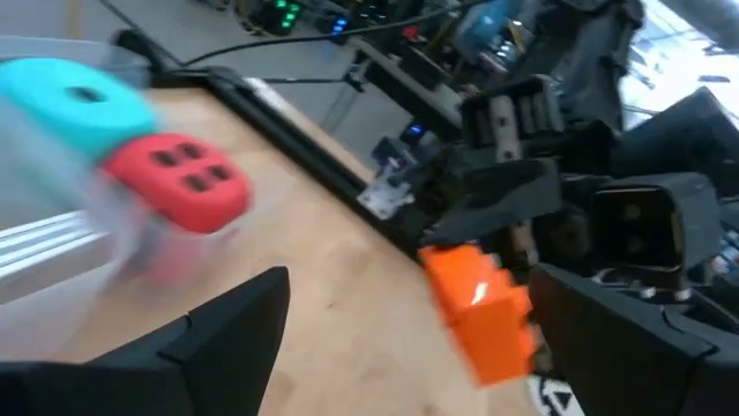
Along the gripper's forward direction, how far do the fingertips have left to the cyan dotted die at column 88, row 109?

14.3 cm

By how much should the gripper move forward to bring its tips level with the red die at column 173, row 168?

13.8 cm

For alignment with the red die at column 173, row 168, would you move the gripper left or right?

left

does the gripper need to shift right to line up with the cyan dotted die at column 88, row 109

no

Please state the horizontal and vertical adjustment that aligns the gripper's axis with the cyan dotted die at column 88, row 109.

18.9 cm left; 3.7 cm up

